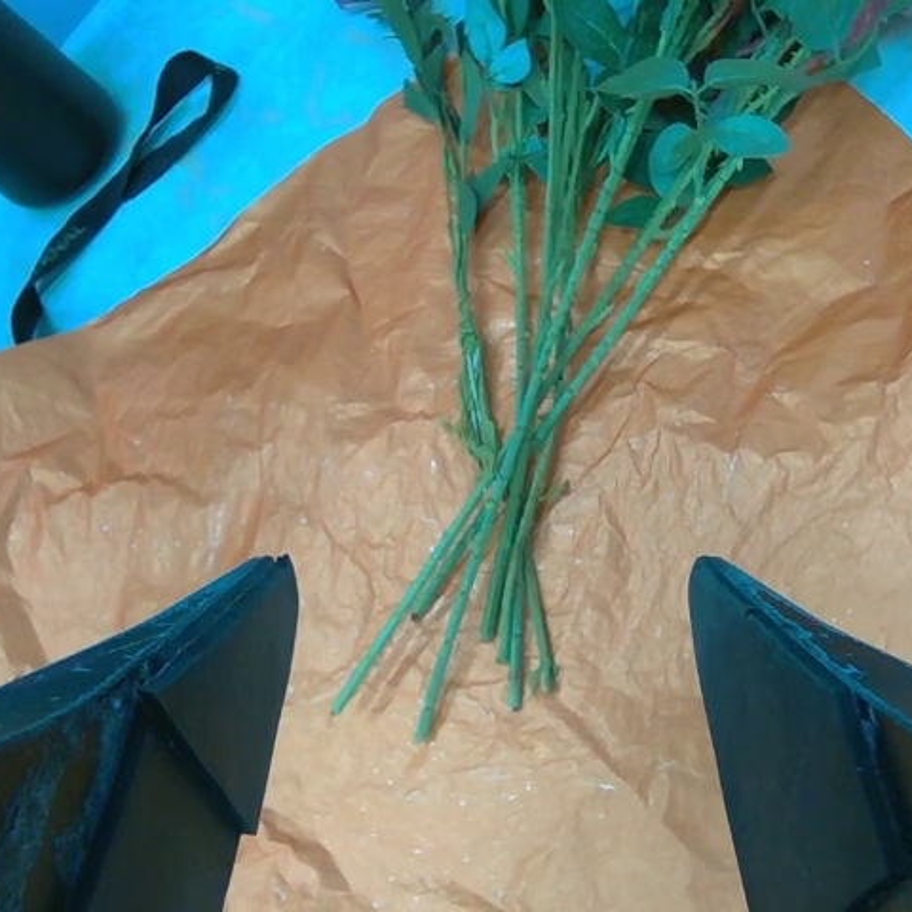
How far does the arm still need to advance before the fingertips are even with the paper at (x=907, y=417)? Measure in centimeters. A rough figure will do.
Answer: around 13 cm
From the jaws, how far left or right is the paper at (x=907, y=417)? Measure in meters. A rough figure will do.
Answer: right: 0.16 m
